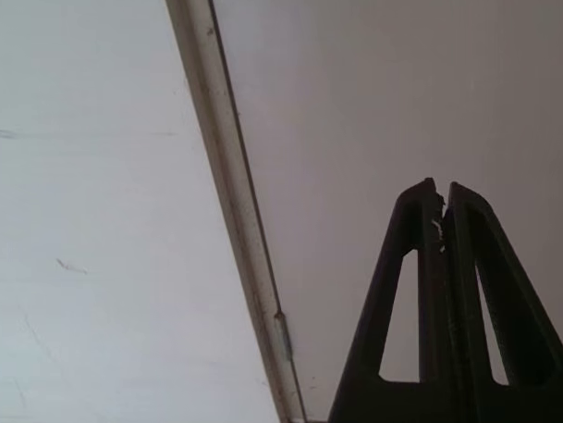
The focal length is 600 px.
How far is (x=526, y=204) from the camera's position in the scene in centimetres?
79.3

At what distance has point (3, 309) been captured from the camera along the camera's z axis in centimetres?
110.1

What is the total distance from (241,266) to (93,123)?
0.294 m

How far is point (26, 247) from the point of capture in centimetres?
98.2

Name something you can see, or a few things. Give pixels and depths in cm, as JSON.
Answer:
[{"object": "panel", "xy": [460, 72], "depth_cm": 67.9}]

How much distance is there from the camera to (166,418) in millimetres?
1294

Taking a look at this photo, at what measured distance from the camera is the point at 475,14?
2.067 feet

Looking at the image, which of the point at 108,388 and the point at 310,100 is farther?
the point at 108,388

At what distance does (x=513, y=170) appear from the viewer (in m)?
0.758

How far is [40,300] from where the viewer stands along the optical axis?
106.9 cm

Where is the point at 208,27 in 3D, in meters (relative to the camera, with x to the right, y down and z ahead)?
(-0.078, -0.208, 0.710)

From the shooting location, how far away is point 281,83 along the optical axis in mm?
737

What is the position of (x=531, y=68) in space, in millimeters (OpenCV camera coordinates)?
(286, -166, 657)

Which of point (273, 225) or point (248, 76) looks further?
point (273, 225)

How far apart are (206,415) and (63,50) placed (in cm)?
80.6

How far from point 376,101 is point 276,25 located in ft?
0.479

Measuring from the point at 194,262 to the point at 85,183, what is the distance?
190mm

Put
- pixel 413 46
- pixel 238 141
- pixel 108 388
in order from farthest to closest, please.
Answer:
pixel 108 388 > pixel 238 141 > pixel 413 46
